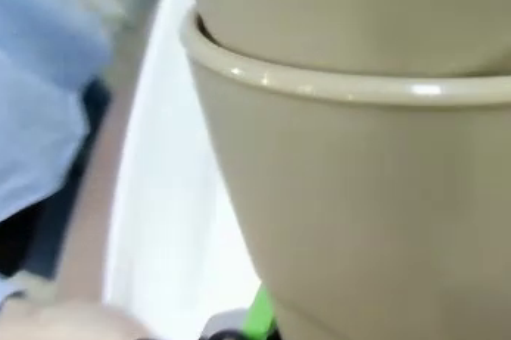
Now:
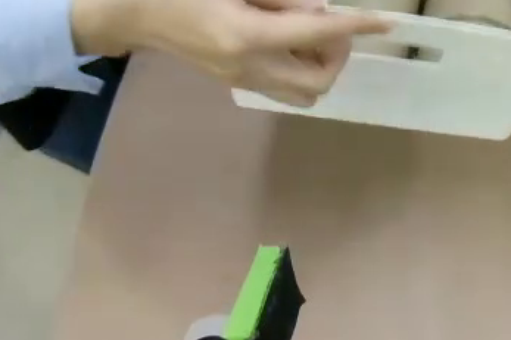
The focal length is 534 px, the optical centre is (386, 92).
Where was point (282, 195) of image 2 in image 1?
out of view
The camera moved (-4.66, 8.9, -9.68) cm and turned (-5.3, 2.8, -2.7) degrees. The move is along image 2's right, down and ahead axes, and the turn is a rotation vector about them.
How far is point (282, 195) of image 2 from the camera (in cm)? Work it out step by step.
Same point in image 1: out of view, so can't triangulate
Depth ≈ 53.6 cm
